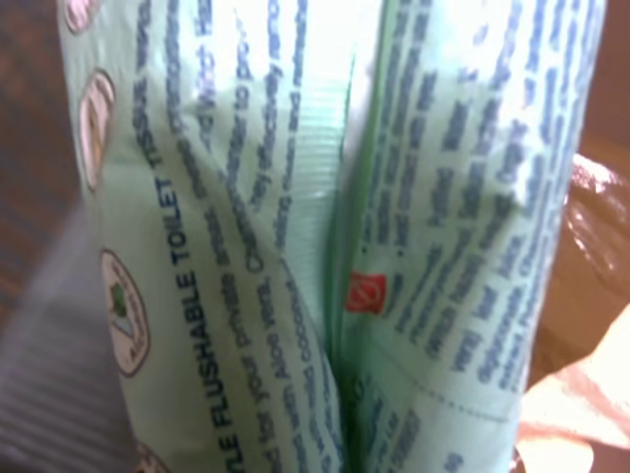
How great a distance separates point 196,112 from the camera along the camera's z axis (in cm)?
5.4

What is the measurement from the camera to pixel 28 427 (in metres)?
0.386

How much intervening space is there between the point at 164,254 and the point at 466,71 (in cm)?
4.6

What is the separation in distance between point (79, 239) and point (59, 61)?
0.615 feet

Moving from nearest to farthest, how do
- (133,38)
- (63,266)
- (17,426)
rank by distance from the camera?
1. (133,38)
2. (17,426)
3. (63,266)

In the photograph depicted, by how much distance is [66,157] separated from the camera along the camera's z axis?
1.462ft

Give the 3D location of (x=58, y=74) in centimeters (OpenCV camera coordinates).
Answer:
(-25.1, -15.9, 39.3)

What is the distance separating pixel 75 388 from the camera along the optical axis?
1.322 ft

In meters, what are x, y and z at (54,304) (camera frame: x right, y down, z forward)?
(-0.276, 0.072, 0.426)

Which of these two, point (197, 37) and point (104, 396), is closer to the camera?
point (197, 37)

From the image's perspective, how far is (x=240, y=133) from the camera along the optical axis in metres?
0.056

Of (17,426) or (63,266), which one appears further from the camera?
(63,266)

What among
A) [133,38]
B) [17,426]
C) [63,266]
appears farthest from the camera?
[63,266]

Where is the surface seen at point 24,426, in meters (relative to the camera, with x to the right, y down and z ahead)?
(-0.283, 0.185, 0.386)

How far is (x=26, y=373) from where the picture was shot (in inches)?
15.67

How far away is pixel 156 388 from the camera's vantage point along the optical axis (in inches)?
2.32

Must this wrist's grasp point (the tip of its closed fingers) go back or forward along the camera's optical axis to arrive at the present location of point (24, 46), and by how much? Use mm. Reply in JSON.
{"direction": "forward", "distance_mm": 252}

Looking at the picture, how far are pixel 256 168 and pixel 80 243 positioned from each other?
473mm

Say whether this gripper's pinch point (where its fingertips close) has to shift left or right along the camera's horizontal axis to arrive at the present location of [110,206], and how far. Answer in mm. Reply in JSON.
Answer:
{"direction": "left", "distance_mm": 18}

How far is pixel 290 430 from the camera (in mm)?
61

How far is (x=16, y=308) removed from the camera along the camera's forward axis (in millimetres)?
412

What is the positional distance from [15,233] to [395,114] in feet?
1.553

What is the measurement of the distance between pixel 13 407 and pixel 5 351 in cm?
5.6

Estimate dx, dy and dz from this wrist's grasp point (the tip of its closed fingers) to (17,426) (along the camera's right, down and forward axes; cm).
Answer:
(-27.9, 15.1, 29.1)

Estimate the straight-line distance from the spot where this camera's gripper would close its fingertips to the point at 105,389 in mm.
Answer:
393

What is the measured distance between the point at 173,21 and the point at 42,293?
1.544ft

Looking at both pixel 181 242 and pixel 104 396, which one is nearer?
pixel 181 242
